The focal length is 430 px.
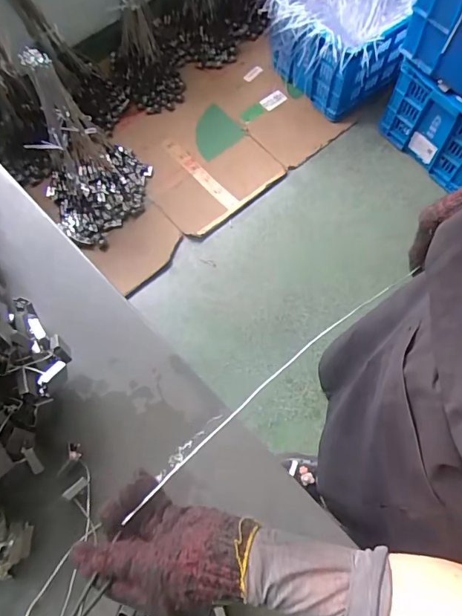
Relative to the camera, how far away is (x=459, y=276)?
0.305m

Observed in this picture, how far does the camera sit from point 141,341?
1.896 ft

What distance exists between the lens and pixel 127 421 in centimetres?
53.8

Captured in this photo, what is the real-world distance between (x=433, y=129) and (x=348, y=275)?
21.43 inches

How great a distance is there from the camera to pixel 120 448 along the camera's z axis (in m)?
0.528

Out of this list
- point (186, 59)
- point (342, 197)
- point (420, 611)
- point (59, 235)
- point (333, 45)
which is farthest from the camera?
point (186, 59)

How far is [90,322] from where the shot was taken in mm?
580

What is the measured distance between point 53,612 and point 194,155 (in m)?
1.492

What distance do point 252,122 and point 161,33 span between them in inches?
24.16

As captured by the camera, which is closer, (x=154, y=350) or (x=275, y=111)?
(x=154, y=350)

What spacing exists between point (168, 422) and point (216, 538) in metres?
0.197

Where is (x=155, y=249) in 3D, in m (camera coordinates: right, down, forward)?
(-0.272, -0.212, 1.549)

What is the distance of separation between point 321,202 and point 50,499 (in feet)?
4.264

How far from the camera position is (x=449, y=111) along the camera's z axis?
1298mm

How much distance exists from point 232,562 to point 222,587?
1.9cm

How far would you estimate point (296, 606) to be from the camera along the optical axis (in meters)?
0.323

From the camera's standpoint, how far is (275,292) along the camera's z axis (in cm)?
142.2

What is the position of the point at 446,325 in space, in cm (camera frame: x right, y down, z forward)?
(16.4, 1.3, 32.5)

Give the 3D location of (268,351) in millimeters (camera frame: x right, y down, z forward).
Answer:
(119, 140, 1359)

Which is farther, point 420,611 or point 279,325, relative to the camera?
point 279,325

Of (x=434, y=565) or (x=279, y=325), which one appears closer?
(x=434, y=565)

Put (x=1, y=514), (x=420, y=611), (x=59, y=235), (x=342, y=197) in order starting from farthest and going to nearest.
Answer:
(x=342, y=197), (x=59, y=235), (x=1, y=514), (x=420, y=611)

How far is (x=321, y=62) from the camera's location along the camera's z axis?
1.362 metres
